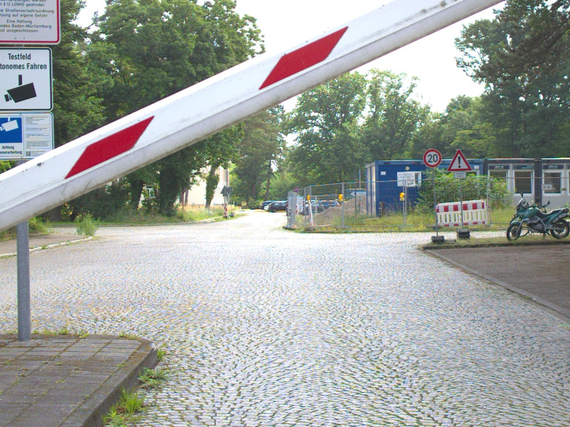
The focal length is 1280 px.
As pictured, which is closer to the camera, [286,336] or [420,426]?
[420,426]

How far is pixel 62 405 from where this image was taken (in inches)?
337

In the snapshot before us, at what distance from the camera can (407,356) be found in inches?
503

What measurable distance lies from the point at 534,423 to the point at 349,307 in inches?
365

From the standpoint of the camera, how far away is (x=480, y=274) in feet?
89.2

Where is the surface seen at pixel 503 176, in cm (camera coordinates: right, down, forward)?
(967, -164, 5648)

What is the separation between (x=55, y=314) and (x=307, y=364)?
528 cm

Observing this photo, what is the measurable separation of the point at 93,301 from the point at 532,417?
10.2 meters

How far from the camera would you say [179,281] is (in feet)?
74.8

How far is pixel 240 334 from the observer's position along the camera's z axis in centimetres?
1447

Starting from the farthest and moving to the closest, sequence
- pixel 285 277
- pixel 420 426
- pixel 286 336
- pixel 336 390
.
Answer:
pixel 285 277 > pixel 286 336 > pixel 336 390 > pixel 420 426

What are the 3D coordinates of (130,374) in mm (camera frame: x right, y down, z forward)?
(-1207, 1253, 10021)

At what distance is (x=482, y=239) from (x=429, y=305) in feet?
72.0

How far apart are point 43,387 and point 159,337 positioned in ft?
15.8

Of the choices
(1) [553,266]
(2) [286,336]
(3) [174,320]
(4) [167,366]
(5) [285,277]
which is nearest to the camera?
(4) [167,366]

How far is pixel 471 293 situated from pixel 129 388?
12875 millimetres

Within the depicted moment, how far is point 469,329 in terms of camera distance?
15.8 meters

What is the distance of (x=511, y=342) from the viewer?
567 inches

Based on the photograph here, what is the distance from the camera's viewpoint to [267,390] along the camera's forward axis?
10.4m

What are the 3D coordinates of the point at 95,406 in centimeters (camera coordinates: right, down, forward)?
(-125, 127, 846)

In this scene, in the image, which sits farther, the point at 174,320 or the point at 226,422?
the point at 174,320

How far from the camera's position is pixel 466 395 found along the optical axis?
1045 cm

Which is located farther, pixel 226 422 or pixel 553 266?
pixel 553 266
